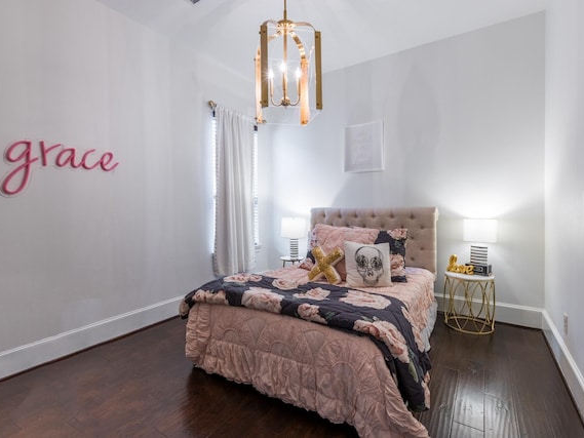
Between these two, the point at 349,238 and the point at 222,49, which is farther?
the point at 222,49

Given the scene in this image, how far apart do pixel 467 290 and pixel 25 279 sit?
395cm

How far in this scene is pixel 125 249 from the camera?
2918 mm

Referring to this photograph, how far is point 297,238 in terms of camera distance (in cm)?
402

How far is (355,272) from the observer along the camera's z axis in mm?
2462

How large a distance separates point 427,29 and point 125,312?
4189mm

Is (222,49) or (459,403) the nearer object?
(459,403)

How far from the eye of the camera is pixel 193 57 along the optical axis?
3503 millimetres

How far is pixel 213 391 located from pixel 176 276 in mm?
1690

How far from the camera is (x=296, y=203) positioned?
172 inches

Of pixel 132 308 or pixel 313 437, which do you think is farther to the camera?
pixel 132 308

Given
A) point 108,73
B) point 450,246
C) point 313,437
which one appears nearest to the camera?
point 313,437

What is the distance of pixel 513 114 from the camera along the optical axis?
295 cm

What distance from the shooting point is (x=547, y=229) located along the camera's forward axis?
9.02 ft

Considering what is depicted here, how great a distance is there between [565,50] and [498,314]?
2364mm

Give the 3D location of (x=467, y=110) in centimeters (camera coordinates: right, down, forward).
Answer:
(185, -115, 316)

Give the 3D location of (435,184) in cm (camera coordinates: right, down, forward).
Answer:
(161, -39, 334)

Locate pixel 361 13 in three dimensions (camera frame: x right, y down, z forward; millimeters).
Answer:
(657, -1936, 2811)

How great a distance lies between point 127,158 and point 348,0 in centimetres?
252

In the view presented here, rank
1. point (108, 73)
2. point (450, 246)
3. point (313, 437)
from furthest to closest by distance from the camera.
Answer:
1. point (450, 246)
2. point (108, 73)
3. point (313, 437)

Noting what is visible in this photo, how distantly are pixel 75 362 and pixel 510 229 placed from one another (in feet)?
13.5

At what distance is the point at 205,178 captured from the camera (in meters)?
3.70

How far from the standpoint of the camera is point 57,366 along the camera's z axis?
232 centimetres
